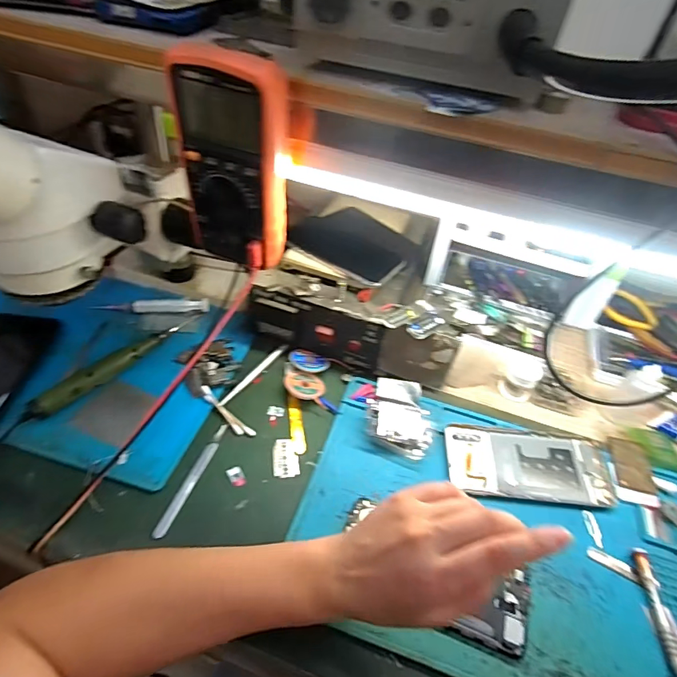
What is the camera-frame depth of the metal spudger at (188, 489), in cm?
41.3
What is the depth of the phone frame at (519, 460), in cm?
44.9
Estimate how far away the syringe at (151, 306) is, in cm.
55.3
